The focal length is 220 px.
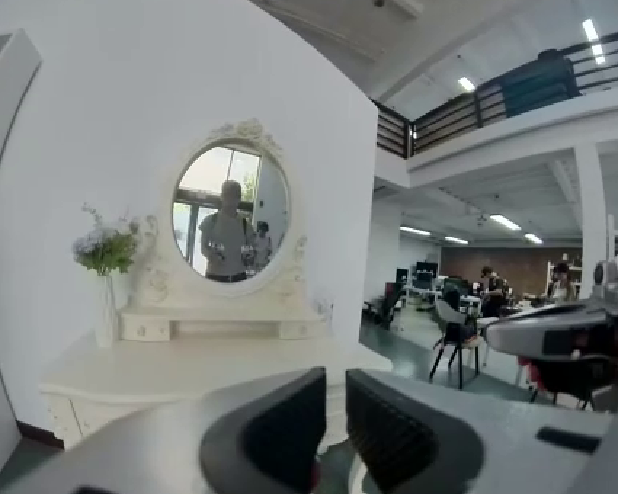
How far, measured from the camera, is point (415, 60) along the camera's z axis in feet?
10.120

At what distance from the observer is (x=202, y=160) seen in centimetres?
79.0

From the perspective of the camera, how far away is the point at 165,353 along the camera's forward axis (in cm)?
54.9

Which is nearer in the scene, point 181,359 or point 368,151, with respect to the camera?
point 181,359

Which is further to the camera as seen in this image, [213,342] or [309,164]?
[309,164]

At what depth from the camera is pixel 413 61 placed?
311.3 centimetres

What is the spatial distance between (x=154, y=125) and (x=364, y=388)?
1.021 meters

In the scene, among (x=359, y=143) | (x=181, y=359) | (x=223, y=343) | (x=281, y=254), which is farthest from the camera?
(x=359, y=143)

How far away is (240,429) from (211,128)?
3.157 ft

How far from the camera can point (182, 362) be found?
20.45 inches

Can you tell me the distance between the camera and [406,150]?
3.325 metres

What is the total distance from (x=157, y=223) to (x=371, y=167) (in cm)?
104.2

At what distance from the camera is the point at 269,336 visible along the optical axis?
2.646 feet

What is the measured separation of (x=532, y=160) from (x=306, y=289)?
2673 millimetres

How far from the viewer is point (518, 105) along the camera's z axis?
5.525ft

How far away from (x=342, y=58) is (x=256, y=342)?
5788 mm

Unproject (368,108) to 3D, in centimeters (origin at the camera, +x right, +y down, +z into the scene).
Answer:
(33.0, -82.9, 115.3)

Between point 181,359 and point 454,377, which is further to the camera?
point 454,377

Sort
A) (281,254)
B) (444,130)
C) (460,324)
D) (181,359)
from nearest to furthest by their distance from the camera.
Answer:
(181,359) < (281,254) < (460,324) < (444,130)

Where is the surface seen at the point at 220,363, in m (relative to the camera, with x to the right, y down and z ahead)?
(-0.252, 0.319, 0.550)

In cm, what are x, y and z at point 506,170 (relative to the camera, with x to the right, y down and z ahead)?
(229.4, -95.5, 192.0)

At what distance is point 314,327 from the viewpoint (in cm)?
83.1

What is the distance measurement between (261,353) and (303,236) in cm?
50.3
